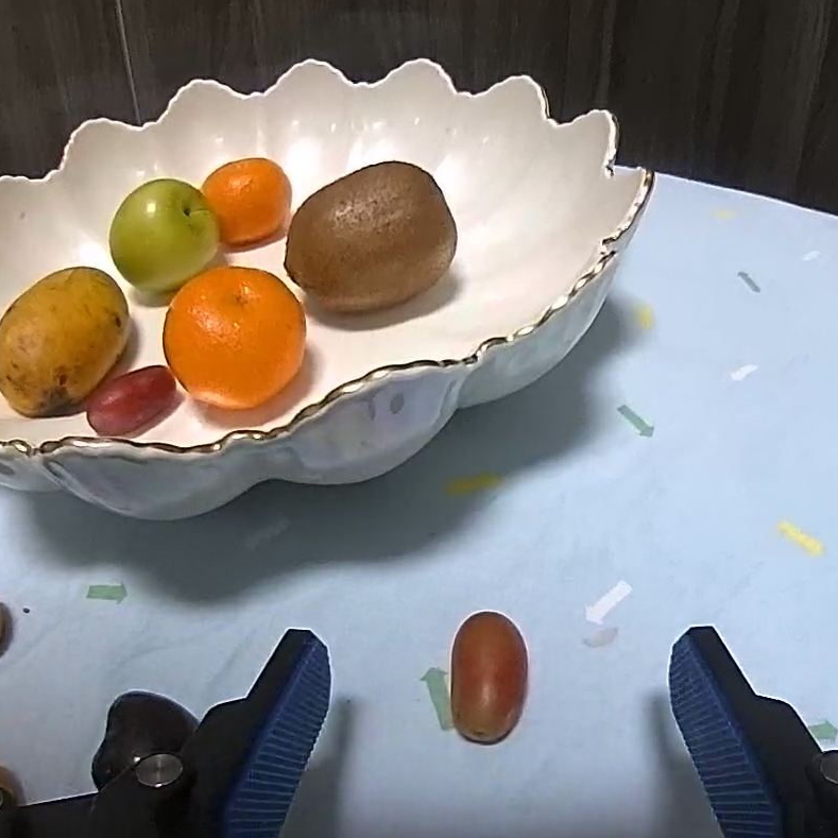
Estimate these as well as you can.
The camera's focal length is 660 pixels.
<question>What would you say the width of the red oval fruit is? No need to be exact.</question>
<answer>approximately 18 millimeters</answer>
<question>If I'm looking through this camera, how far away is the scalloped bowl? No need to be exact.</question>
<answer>approximately 142 millimeters</answer>
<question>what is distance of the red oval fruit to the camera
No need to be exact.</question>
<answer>approximately 137 millimeters</answer>
